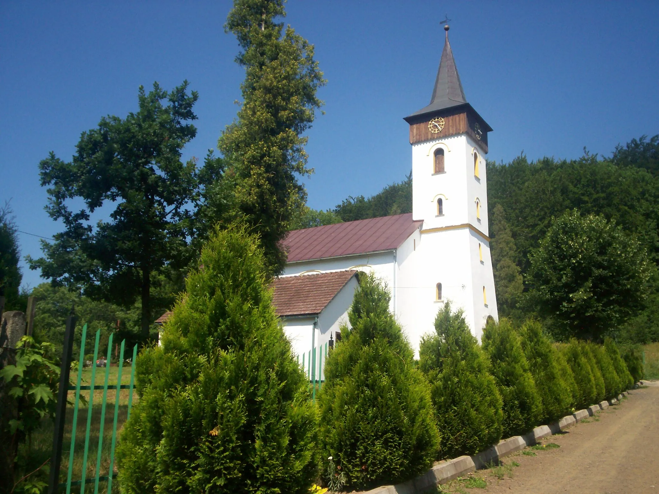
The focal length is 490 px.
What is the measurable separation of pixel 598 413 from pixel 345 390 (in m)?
12.1

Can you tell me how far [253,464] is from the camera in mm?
3734

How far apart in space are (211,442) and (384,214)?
51.4m

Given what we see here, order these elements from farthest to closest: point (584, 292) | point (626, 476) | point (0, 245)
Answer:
point (584, 292), point (0, 245), point (626, 476)

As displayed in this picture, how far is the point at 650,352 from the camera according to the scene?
113 ft

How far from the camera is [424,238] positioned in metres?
28.8

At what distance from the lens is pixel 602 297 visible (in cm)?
2253

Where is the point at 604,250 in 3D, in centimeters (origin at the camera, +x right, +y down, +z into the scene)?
(1282, 16, 2303)

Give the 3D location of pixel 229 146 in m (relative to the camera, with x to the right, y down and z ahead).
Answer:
(-3.16, -3.18, 15.68)

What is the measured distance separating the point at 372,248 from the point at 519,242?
2494cm

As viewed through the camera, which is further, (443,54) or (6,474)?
(443,54)

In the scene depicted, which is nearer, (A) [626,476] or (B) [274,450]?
(B) [274,450]

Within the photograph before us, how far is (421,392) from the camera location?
5793 mm

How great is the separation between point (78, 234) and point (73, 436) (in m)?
7.73

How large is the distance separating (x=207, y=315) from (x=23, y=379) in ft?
4.80

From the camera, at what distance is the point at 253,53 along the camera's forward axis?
1570cm

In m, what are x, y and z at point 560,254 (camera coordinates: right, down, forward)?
(11.25, 0.35, 24.06)

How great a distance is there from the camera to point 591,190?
153 ft

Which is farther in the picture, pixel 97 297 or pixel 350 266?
pixel 350 266

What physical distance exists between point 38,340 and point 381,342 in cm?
351

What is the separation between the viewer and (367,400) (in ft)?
18.3

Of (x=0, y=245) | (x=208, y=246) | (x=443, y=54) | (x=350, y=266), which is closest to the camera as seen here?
(x=208, y=246)

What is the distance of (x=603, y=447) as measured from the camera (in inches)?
362
